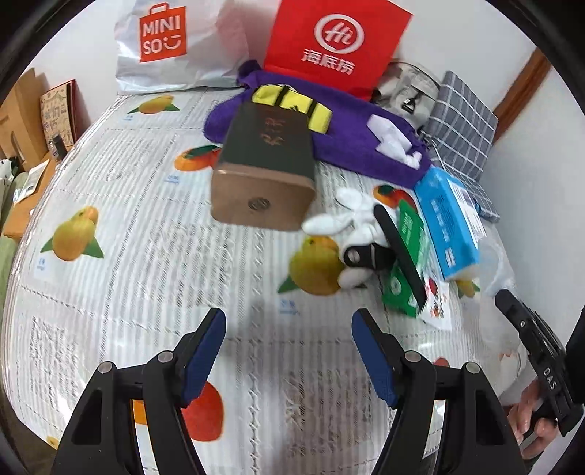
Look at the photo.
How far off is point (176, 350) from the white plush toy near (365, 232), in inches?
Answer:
approx 7.3 inches
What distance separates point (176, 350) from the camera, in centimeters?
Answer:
The camera is 7.6 centimeters from point (176, 350).
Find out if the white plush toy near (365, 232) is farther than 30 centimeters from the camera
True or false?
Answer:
False
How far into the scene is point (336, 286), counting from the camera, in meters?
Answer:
Depth: 0.198 meters.
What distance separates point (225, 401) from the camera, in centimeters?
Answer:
Estimated at 13.2 centimeters.
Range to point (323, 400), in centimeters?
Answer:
15.0 centimeters, roughly.
